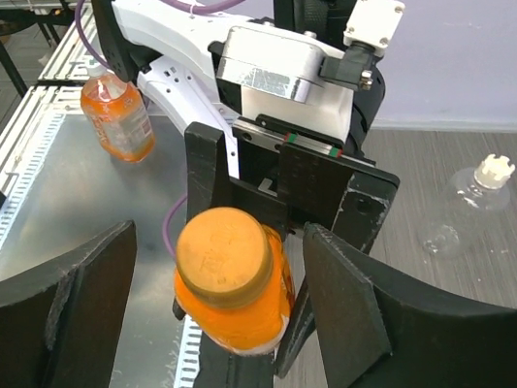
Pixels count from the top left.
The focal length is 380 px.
<question>teleop check: sideways distance from claw to the cap near (496,170), in inches? Format: JSON Use signs: + is right.</question>
<answer>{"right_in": 12.2}</answer>
